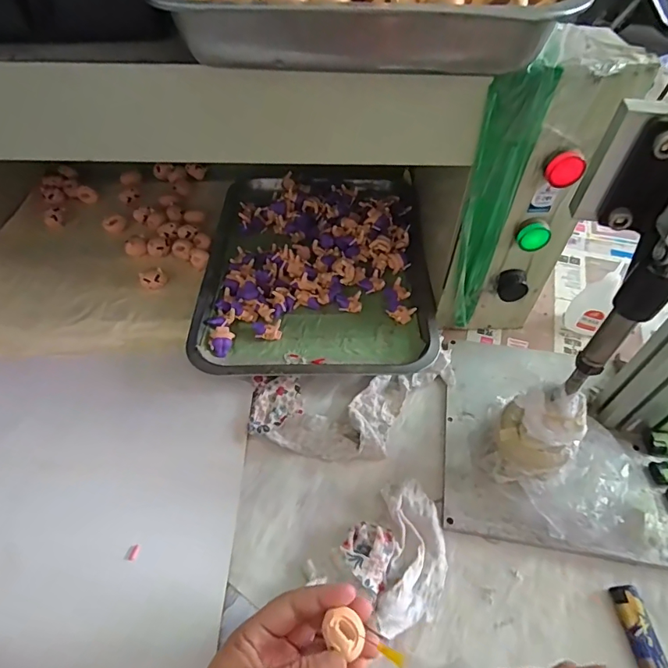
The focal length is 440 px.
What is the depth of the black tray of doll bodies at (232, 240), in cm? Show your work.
Endpoints: (185, 341), (439, 341)
Real size ≈ 30.9 cm
Size in the image = 439 - 185 = 254 px
Distance = focal length * real size / size in the image = 440 * 30.9 / 254 = 53.5 cm
